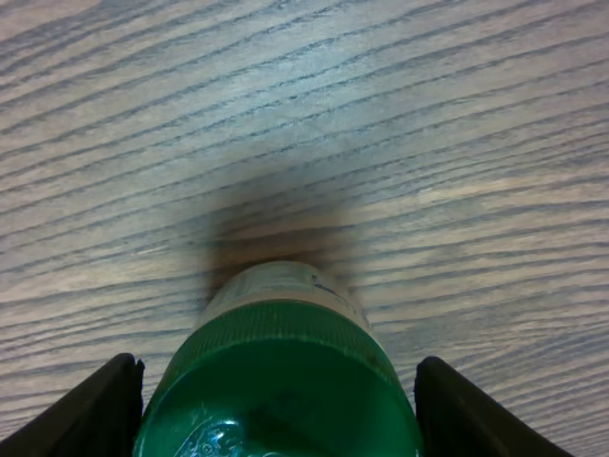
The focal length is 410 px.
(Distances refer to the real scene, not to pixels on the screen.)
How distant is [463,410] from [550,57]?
6.01 inches

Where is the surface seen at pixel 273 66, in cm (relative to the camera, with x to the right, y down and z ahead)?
(-1.2, -6.3, 16.0)

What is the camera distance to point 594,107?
16.7 cm

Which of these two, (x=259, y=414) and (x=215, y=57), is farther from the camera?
(x=215, y=57)

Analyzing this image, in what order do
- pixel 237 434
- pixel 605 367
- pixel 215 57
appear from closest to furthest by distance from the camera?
1. pixel 237 434
2. pixel 215 57
3. pixel 605 367

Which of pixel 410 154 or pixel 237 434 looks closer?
pixel 237 434

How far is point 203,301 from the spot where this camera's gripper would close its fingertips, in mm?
83

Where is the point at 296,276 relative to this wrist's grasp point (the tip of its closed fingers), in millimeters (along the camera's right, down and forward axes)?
(1, -18, 48)

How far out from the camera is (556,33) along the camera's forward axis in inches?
6.44

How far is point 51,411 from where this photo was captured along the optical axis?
0.217 ft

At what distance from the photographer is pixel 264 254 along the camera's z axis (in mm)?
168

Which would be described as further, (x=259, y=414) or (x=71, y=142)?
(x=71, y=142)

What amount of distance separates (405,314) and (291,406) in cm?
10.7

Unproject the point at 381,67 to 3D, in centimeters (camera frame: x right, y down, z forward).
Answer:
(3.0, -6.3, 16.2)

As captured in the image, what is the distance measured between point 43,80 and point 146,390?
0.13 metres

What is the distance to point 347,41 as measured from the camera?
160 mm

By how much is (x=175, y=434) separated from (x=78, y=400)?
0.060 feet

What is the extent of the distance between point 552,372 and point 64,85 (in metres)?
0.23

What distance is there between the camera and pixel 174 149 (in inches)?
6.37

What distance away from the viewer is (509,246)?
0.17 metres

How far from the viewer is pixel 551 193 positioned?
17.0 cm

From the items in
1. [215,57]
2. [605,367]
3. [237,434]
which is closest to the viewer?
[237,434]

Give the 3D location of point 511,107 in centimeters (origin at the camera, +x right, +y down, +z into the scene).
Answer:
(8.2, -4.8, 16.6)

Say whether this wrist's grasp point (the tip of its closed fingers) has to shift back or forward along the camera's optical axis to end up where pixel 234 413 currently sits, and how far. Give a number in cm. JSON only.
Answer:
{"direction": "back", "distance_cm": 1.9}

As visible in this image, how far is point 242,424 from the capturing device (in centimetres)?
7.5

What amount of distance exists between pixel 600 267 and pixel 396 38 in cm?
12.6

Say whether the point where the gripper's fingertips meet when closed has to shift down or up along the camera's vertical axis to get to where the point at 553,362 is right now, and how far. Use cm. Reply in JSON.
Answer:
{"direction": "down", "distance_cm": 2.3}
